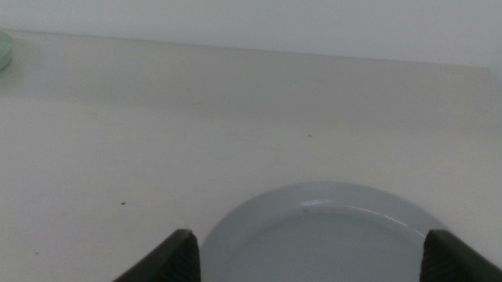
Query: Please say whether the grey bowl at (318, 249) lies to the right of the robot's hand. (Y/N)
Result: Y
Query: What's the remaining forward stroke to the grey bowl at (318, 249), in cm? No need to be exact. Digits only.
Result: 16
